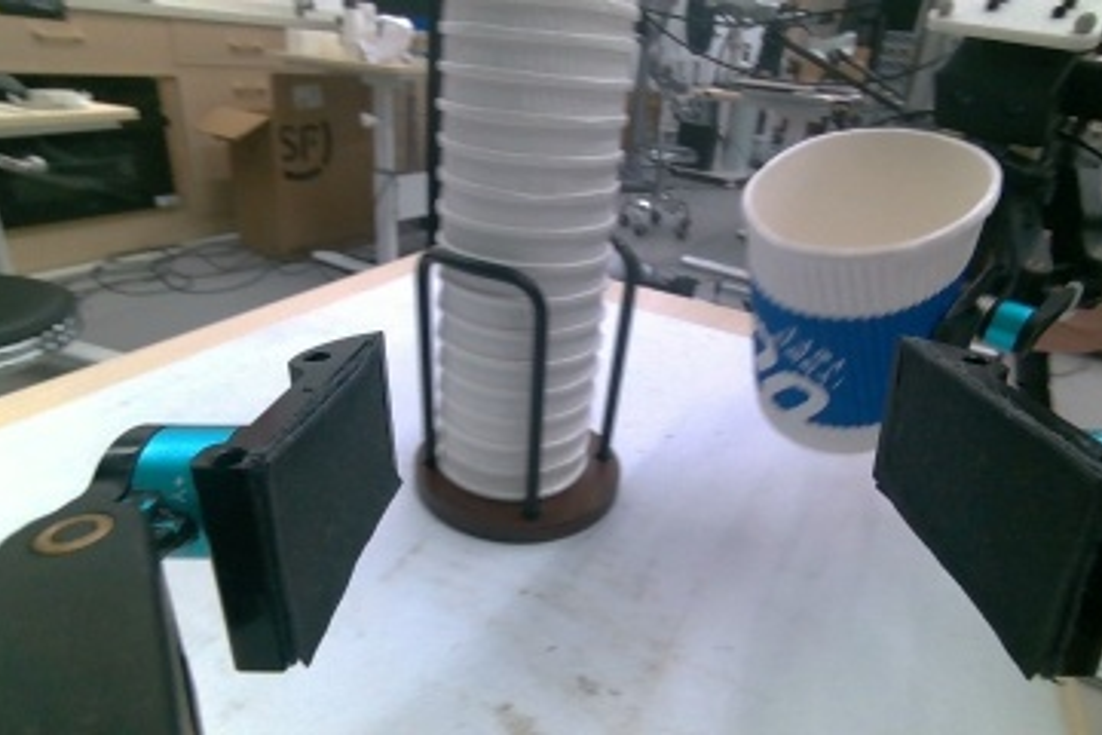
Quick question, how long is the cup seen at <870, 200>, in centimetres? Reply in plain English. Roughly 11.4 centimetres at its longest.
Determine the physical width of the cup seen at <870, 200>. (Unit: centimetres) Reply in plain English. I'd estimate 6.5 centimetres.
